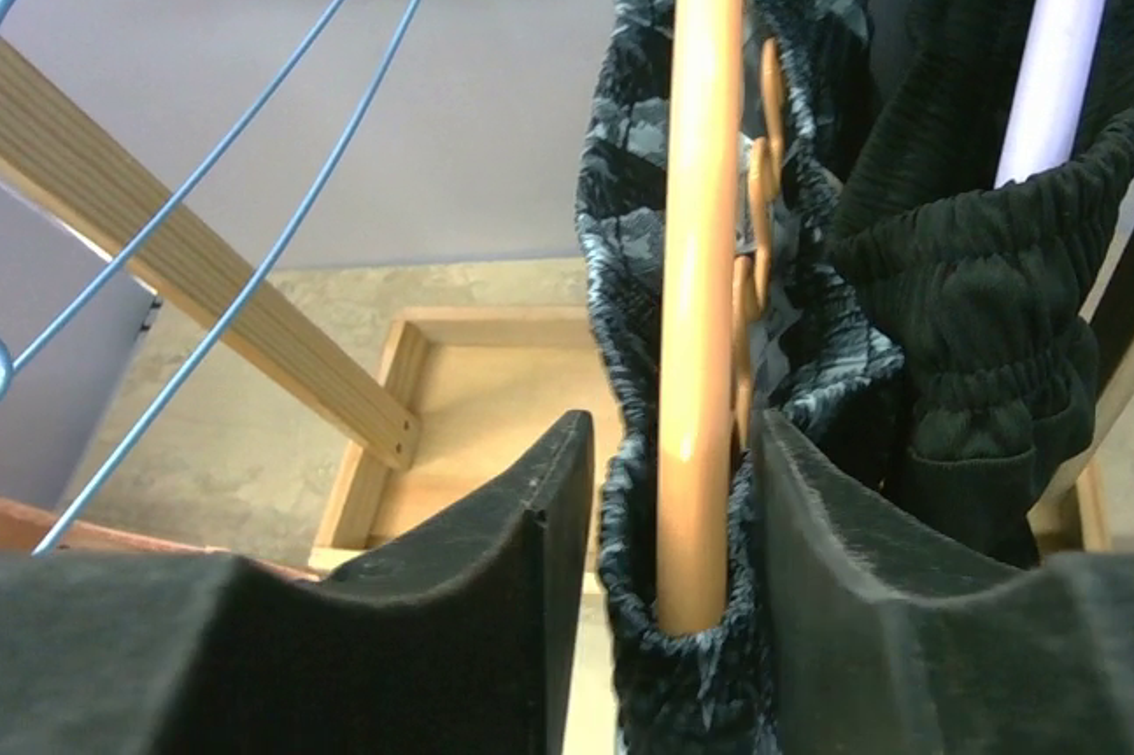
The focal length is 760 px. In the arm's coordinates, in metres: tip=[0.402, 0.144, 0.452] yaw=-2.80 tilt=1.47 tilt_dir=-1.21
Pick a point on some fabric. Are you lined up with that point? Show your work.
Fabric: at (968, 260)
Going straight down, the gripper lands at: (672, 424)
Error right in the picture ≈ 0.056 m
Error up in the picture ≈ 0.013 m
Picture right, in the arm's axes = (cos(yaw), sin(yaw)) = (cos(-2.80), sin(-2.80)) = (-0.942, -0.335)
Picture up, in the arm's axes = (-sin(yaw), cos(yaw)) = (0.335, -0.942)
Move = error right * picture right + error up * picture up = 0.056 * (-0.942, -0.335) + 0.013 * (0.335, -0.942) = (-0.048, -0.031) m
New position = tip + move = (0.402, 0.144) + (-0.048, -0.031) = (0.354, 0.113) m
Length of the move = sqrt((-0.048)^2 + (-0.031)^2) = 0.057 m
Lined up (within 0.02 m)? 0.057 >= 0.02, so no
